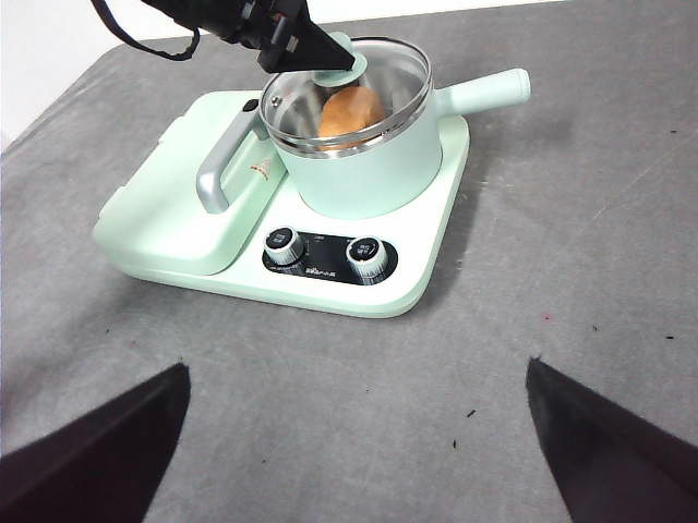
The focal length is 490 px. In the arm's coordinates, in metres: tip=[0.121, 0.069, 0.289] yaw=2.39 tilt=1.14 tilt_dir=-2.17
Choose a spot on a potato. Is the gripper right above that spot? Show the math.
Potato: pixel (352, 111)
Where the gripper would land: below the picture
Error right in the picture ≈ -0.044 m
Error up in the picture ≈ 0.330 m
Picture right, in the arm's axes = (cos(yaw), sin(yaw)) = (cos(2.39), sin(2.39)) = (-0.731, 0.683)
Picture up, in the arm's axes = (-sin(yaw), cos(yaw)) = (-0.683, -0.731)
Move = error right · picture right + error up · picture up = -0.044 · (-0.731, 0.683) + 0.330 · (-0.683, -0.731) = (-0.193, -0.271) m
Goal = tip + move = (0.121, 0.069) + (-0.193, -0.271) = (-0.072, -0.202) m
Distance to move = √((-0.193)² + (-0.271)²) = 0.333 m
Lined up (within 0.02 m)? 0.333 ≥ 0.02, so no
